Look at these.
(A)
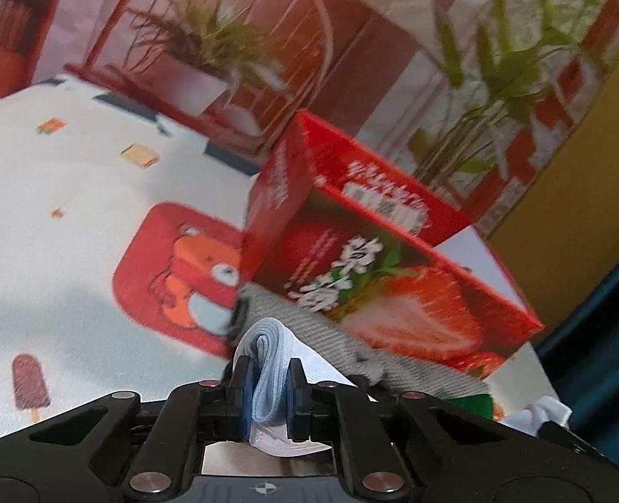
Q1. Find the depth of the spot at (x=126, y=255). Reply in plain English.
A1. The picture puts the spot at (x=126, y=255) at a depth of 29.3 cm.

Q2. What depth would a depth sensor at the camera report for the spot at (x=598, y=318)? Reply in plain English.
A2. From the viewpoint of this photo, the spot at (x=598, y=318) is 70.3 cm away.

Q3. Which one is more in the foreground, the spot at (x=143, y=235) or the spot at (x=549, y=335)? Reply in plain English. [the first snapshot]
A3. Comparing the spot at (x=143, y=235) and the spot at (x=549, y=335), the smaller distance from the camera belongs to the spot at (x=143, y=235).

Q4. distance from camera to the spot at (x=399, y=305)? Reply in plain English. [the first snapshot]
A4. The spot at (x=399, y=305) appears at a camera distance of 33.4 cm.

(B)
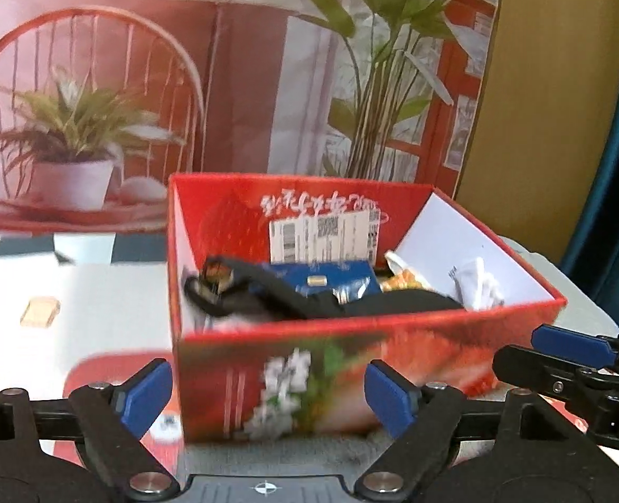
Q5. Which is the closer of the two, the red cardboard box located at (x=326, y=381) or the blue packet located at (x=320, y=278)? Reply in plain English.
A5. Between the red cardboard box located at (x=326, y=381) and the blue packet located at (x=320, y=278), the one closer to the camera is the red cardboard box.

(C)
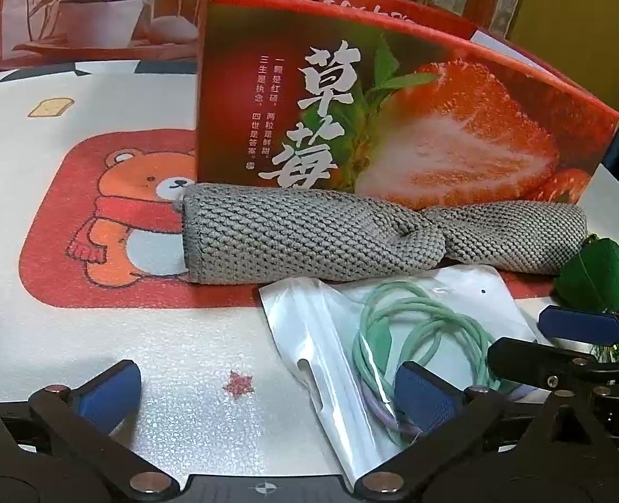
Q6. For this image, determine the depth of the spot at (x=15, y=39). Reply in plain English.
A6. From where the picture was taken, the spot at (x=15, y=39) is about 44.7 cm away.

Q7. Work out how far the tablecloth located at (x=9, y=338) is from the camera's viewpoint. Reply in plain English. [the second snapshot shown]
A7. The estimated depth of the tablecloth located at (x=9, y=338) from the camera is 29.2 cm.

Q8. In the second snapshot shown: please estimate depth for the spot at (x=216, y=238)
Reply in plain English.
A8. The distance from the camera to the spot at (x=216, y=238) is 39.9 cm.

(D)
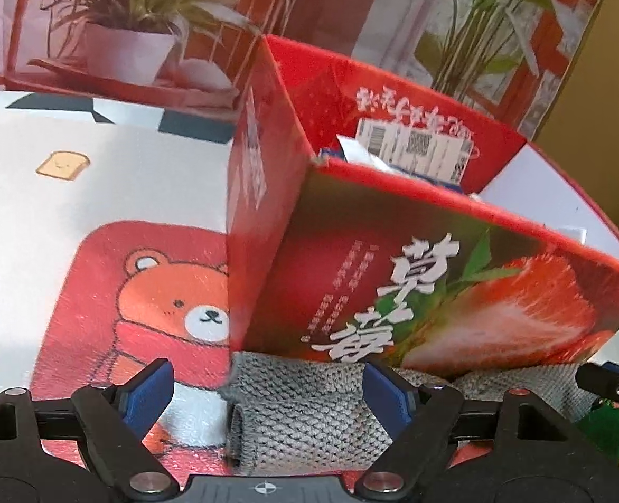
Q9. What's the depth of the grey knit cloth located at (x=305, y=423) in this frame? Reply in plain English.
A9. The depth at the grey knit cloth located at (x=305, y=423) is 14.9 cm.

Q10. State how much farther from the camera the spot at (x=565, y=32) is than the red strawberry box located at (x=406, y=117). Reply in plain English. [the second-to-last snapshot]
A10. The distance from the camera to the spot at (x=565, y=32) exceeds that to the red strawberry box located at (x=406, y=117) by 35.0 cm.

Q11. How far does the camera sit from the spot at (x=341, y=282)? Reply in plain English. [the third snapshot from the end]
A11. The picture puts the spot at (x=341, y=282) at a depth of 35.5 cm.

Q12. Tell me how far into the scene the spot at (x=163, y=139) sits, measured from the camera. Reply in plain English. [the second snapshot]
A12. The distance from the camera to the spot at (x=163, y=139) is 56.7 cm.

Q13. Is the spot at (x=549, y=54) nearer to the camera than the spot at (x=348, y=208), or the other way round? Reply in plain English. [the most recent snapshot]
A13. Between the spot at (x=348, y=208) and the spot at (x=549, y=54), the one more in the foreground is the spot at (x=348, y=208).

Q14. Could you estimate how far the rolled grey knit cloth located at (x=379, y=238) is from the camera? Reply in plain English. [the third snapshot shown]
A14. The depth of the rolled grey knit cloth located at (x=379, y=238) is 20.3 cm.

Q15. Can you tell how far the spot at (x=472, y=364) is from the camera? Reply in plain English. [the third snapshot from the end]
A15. The spot at (x=472, y=364) is at a depth of 27.0 cm.

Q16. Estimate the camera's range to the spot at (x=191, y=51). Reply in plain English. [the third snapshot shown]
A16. In camera coordinates, the spot at (x=191, y=51) has a depth of 55.8 cm.

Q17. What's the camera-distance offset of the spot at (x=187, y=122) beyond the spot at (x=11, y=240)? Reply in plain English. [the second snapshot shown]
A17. The range offset of the spot at (x=187, y=122) beyond the spot at (x=11, y=240) is 12.8 cm.

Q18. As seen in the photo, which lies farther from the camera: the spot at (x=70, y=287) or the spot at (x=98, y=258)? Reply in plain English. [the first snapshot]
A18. Out of the spot at (x=70, y=287) and the spot at (x=98, y=258), the one further from the camera is the spot at (x=98, y=258).

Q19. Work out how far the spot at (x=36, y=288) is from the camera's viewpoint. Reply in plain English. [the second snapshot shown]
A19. As far as I can tell, the spot at (x=36, y=288) is 36.4 cm from the camera.

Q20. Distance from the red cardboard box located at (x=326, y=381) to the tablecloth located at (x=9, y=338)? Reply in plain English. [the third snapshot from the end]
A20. The actual distance between the tablecloth located at (x=9, y=338) and the red cardboard box located at (x=326, y=381) is close to 30.3 cm.

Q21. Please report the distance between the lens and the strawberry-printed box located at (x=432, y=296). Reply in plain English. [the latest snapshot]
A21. The distance between the lens and the strawberry-printed box located at (x=432, y=296) is 17.2 cm.

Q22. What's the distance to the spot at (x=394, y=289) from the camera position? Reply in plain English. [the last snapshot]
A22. The depth at the spot at (x=394, y=289) is 16.5 cm.

